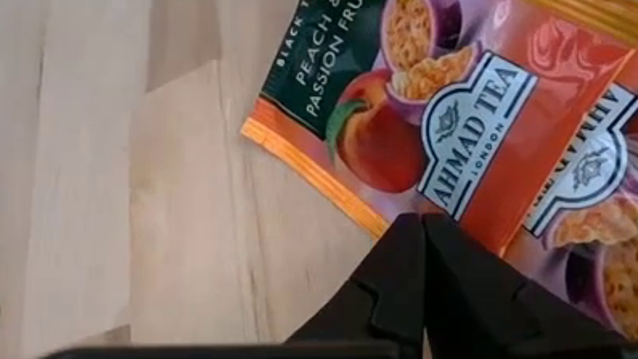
Query: Which is at less depth: pixel <322, 42> or the loose tea sachets at <498, 127>?
A: pixel <322, 42>
B: the loose tea sachets at <498, 127>
Result: B: the loose tea sachets at <498, 127>
Query: How far back from the lens is pixel <423, 214>?
A: 219 millimeters
B: 47 millimeters
C: 22 millimeters
D: 102 millimeters
Result: D: 102 millimeters
Query: Say the depth of pixel <629, 50>.
A: 39 millimeters
B: 163 millimeters
C: 79 millimeters
Result: C: 79 millimeters
Query: Determine the distance from pixel <629, 50> to the loose tea sachets at <498, 127>.
Result: 25 millimeters.
Query: camera to pixel <392, 350> distance pls
A: 36 millimeters
B: 110 millimeters
C: 63 millimeters
D: 194 millimeters
Result: A: 36 millimeters
Query: How much distance separates the camera from pixel <564, 266>?
A: 632 millimeters
B: 86 millimeters
C: 326 millimeters
D: 168 millimeters
Result: B: 86 millimeters
Query: For this image, determine the depth of pixel <182, 173>.
A: 77 millimeters
B: 237 millimeters
C: 135 millimeters
Result: C: 135 millimeters
